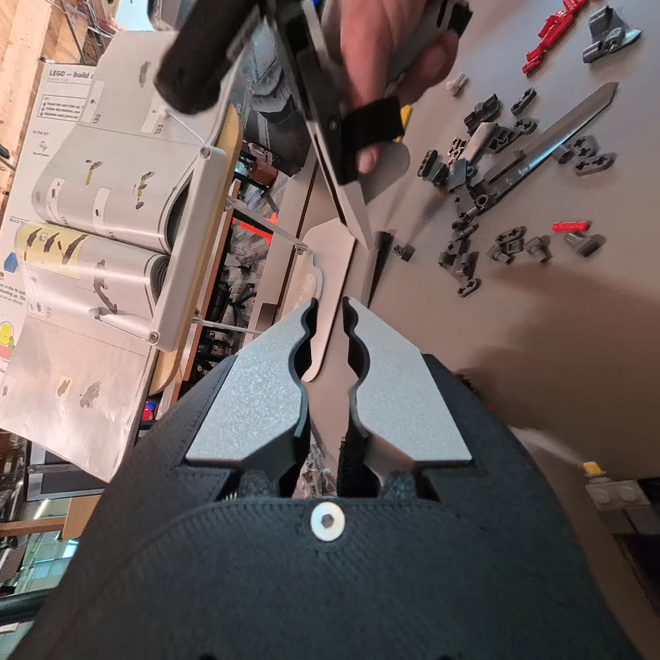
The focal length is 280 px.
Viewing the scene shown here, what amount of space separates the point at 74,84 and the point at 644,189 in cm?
55.9

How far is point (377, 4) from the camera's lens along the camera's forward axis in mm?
146

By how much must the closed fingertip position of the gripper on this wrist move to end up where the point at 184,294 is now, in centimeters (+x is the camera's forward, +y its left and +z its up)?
(13.3, 15.0, 2.2)

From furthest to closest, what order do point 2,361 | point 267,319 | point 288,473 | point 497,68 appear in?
1. point 267,319
2. point 2,361
3. point 288,473
4. point 497,68

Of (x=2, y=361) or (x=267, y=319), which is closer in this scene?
(x=2, y=361)

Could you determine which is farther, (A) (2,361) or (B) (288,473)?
(A) (2,361)

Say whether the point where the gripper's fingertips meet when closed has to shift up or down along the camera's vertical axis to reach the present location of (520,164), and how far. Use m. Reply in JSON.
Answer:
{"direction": "up", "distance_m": 0.093}

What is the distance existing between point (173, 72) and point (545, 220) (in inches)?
9.49

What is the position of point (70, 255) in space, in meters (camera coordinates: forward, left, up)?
(0.288, 0.270, 0.077)

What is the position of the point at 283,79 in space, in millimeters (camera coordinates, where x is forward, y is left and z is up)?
(514, 87, 465)

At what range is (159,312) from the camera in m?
0.272

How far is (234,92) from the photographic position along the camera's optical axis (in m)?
0.491

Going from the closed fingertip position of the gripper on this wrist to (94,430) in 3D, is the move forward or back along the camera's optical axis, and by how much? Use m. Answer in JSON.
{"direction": "forward", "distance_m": 0.149}

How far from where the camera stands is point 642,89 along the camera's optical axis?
0.141m

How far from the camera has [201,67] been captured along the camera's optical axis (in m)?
0.167

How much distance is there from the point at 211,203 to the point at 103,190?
11.5 cm

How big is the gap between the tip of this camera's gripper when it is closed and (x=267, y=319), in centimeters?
42.0

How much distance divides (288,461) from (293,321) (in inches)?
2.19

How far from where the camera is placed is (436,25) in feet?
0.541

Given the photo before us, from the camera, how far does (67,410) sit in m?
0.310

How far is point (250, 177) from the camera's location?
4110 mm

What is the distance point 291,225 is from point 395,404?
0.541 meters

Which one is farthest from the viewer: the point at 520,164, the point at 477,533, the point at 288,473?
the point at 288,473

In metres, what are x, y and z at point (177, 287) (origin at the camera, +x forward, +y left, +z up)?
(0.276, 0.152, 0.042)

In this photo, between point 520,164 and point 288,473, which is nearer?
point 520,164

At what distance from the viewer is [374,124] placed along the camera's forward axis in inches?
7.02

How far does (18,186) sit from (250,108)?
370mm
